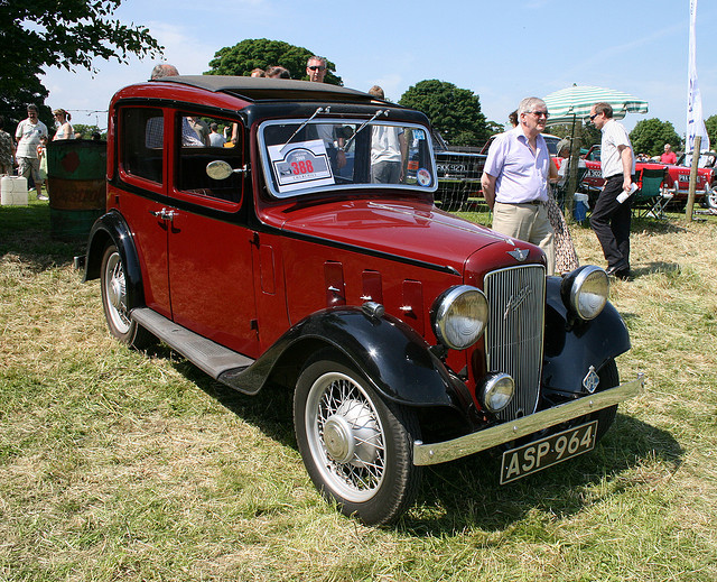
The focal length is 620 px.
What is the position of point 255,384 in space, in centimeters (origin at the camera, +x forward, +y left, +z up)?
(302, 50, -45)

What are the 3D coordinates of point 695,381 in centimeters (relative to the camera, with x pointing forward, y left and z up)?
(420, -228, -61)

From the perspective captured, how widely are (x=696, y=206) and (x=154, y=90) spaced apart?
16.1 metres

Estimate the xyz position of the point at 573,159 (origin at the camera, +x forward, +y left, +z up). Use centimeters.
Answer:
(1055, -365, 223)

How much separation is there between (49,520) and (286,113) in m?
2.24

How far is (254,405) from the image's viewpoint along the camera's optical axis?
379cm

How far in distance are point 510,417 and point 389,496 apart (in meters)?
0.71

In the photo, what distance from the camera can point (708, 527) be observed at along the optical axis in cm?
263

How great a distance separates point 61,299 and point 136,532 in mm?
3767

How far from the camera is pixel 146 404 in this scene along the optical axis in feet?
12.4

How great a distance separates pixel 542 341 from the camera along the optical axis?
2.96 m

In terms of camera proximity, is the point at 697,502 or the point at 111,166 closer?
the point at 697,502

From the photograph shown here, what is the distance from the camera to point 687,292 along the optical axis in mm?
6543

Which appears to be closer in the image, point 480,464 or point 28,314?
point 480,464

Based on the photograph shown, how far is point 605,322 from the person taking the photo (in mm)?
3176

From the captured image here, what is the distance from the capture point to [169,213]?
12.8 feet

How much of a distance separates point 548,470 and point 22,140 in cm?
1196

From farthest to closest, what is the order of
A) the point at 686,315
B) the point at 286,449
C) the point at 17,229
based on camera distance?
the point at 17,229
the point at 686,315
the point at 286,449

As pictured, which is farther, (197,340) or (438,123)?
(438,123)

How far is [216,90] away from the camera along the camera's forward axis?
3555 mm

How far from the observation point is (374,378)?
2.38m

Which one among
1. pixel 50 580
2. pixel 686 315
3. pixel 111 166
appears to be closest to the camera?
pixel 50 580

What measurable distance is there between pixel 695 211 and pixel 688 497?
1403 cm
